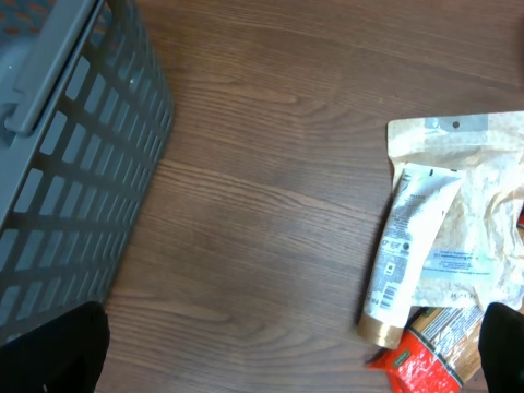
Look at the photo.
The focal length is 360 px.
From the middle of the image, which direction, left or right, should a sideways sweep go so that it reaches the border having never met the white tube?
left
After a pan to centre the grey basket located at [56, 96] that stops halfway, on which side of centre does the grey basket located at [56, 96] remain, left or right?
left
